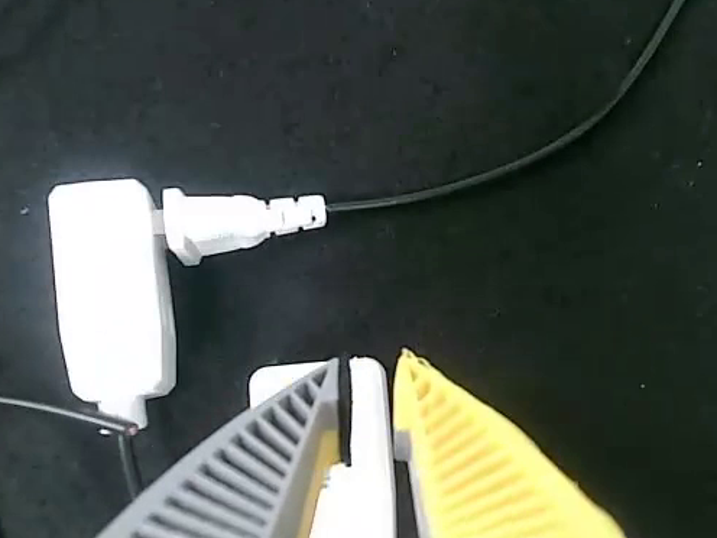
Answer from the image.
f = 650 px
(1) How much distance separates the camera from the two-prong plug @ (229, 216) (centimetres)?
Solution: Roughly 16 centimetres.
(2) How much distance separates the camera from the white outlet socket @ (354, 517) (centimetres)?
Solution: Roughly 14 centimetres.
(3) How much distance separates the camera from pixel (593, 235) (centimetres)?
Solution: Roughly 17 centimetres.
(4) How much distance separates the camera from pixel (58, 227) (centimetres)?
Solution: Roughly 16 centimetres.
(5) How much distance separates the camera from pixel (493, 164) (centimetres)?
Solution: Roughly 18 centimetres.
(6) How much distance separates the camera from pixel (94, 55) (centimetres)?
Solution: Roughly 20 centimetres.
